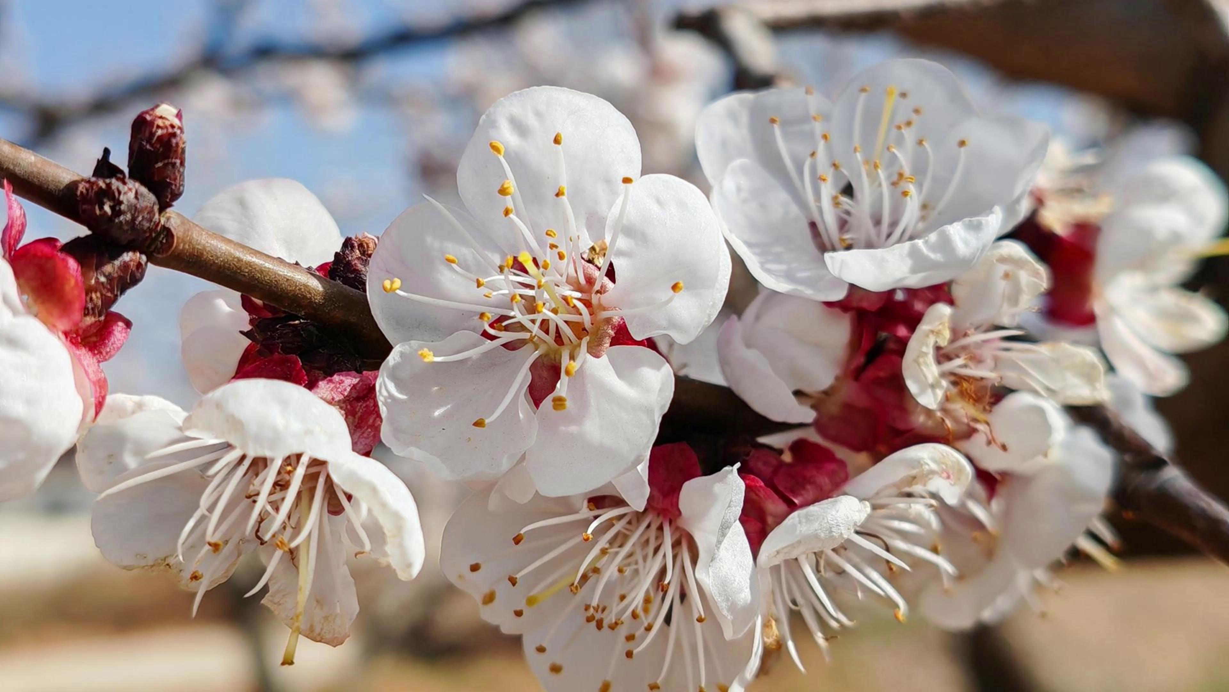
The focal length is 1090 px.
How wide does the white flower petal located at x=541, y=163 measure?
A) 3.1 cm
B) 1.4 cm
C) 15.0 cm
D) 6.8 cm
B) 1.4 cm
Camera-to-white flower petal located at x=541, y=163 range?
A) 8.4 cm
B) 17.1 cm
A) 8.4 cm
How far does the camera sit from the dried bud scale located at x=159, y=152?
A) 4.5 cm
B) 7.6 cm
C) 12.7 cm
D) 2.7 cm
B) 7.6 cm
